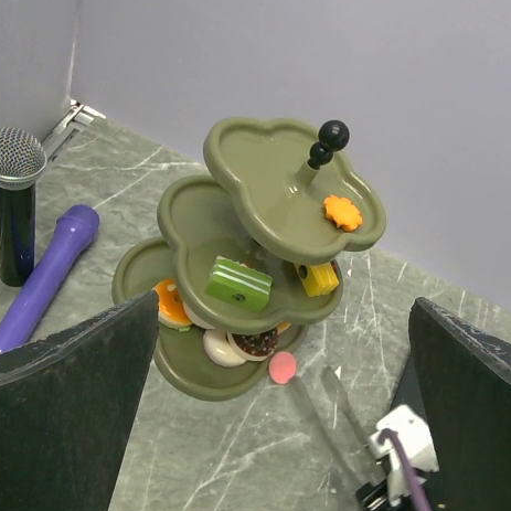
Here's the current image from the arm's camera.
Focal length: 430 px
Question: To widen the gap between the orange pastry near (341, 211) and the microphone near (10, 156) by nudging only the microphone, which side of the microphone do you touch, right or left, in the camera's view? Answer in JSON.
Answer: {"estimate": "right"}

Question: If the frame were rotated by one half-turn, where would the orange pastry sit relative to the microphone, left or right? Answer in JSON.
Answer: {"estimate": "left"}

